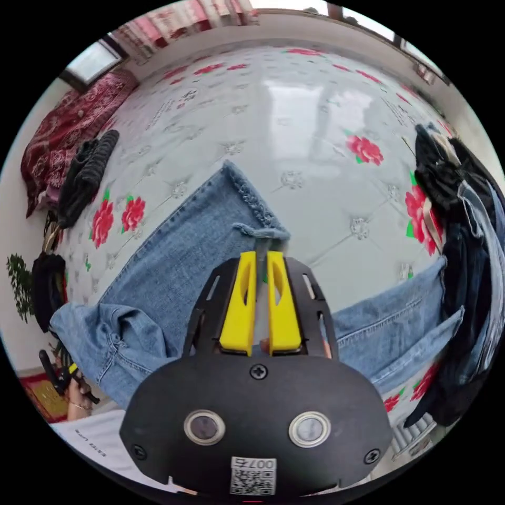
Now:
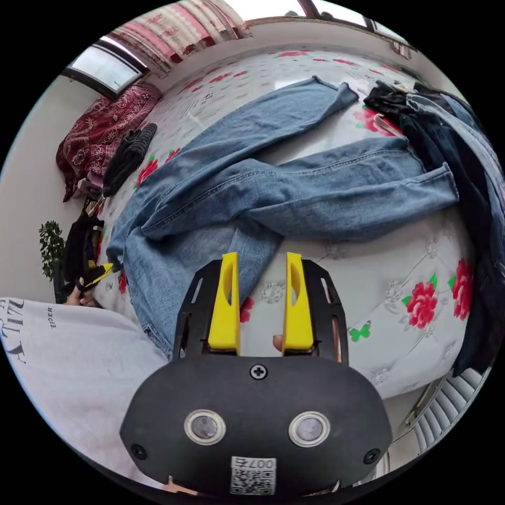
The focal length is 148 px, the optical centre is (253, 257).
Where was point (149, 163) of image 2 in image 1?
[104, 204]
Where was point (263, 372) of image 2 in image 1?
on the gripper
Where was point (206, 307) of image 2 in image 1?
on the gripper
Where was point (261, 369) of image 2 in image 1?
on the gripper
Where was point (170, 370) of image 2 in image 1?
on the gripper
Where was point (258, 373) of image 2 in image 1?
on the gripper
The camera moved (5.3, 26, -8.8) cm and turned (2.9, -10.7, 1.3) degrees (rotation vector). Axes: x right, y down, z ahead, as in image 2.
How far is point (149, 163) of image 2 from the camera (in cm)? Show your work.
Same point in image 1: (104, 204)
Lens distortion: too large to triangulate
Depth by eye ≈ 44.6 cm
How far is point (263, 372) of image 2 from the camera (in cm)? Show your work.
Same point in image 1: it moves with the camera, so can't triangulate
Depth by eye ≈ 4.5 cm
